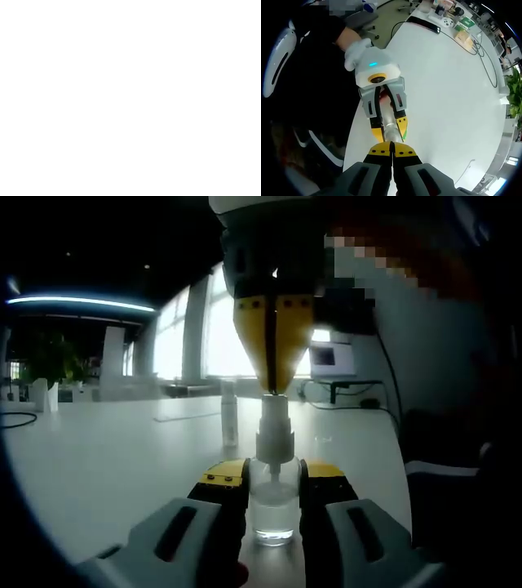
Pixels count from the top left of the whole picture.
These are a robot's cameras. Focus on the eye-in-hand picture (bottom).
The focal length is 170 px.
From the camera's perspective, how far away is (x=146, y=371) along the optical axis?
3837 mm

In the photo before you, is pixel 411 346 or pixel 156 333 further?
pixel 156 333

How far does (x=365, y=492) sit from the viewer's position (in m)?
0.137

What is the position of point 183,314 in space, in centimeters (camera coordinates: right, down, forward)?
(-152.4, -129.1, 277.5)

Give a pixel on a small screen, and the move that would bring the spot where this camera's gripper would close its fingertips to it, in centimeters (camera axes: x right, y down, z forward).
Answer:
(331, 358), offset (39.1, -21.1, 86.1)

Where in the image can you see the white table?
(97,457)

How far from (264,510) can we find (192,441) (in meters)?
0.279

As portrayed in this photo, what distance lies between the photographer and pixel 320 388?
3.188ft

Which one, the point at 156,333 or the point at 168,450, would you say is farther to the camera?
the point at 156,333

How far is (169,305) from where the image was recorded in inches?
125.47

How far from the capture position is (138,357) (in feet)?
14.169

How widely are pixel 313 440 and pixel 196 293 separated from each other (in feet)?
10.061

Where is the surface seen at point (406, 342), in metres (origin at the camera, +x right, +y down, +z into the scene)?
(0.886, -0.268, 0.815)

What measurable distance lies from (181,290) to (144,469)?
377.3 cm

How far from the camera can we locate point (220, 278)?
2191 mm

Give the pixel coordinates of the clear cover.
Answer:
[229, 412]

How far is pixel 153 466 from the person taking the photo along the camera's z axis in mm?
191

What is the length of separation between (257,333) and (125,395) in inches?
47.53

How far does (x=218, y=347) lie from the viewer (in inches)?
84.77

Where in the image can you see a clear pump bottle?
(272, 510)

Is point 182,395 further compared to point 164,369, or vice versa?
point 164,369
